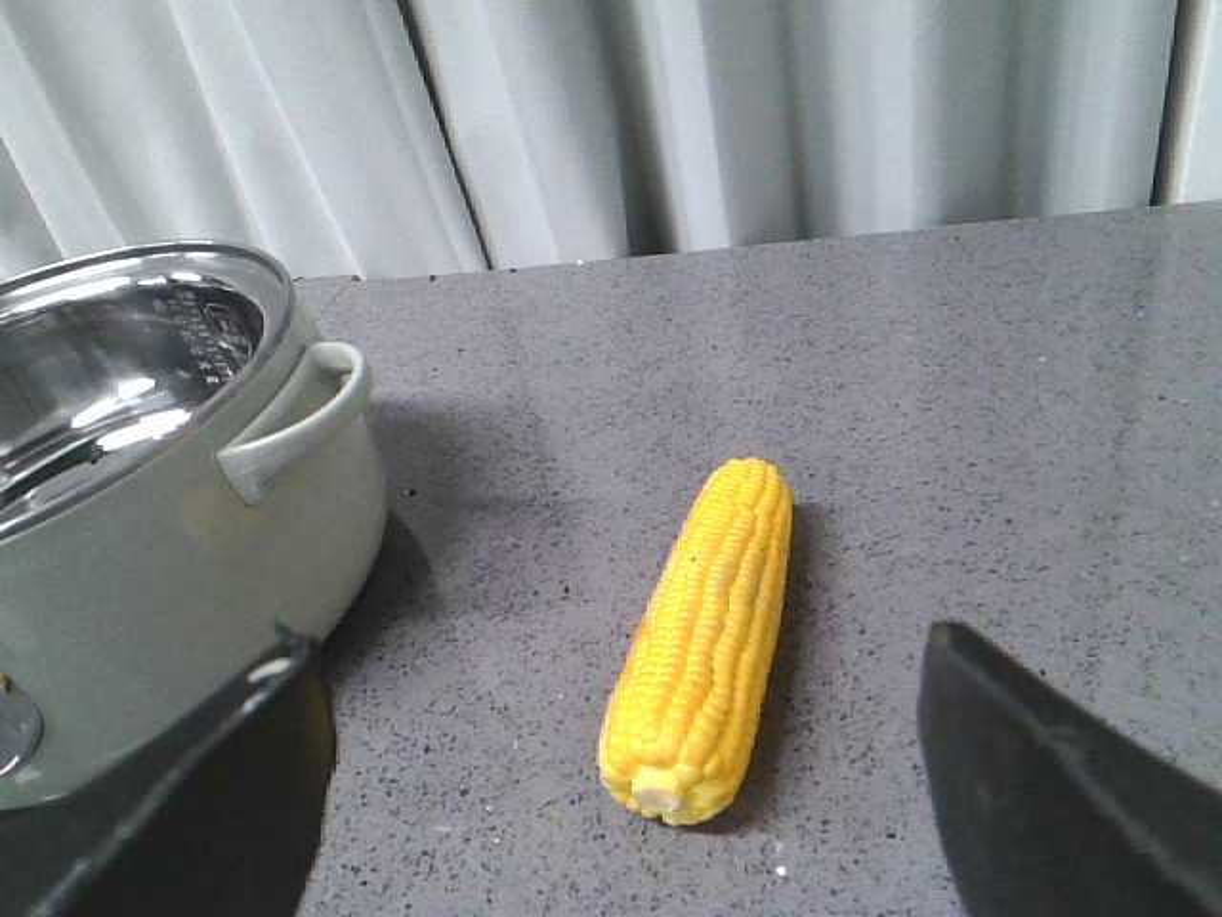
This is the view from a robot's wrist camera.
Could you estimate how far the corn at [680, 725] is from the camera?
about 29.2 cm
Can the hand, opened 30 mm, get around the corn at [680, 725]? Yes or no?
no
